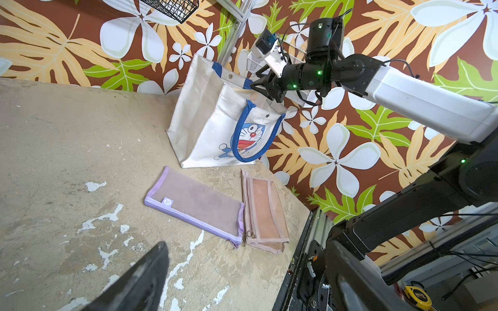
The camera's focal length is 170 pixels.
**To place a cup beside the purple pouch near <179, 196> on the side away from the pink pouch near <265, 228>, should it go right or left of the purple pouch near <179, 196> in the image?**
left

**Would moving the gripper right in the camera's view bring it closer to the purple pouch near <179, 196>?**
no

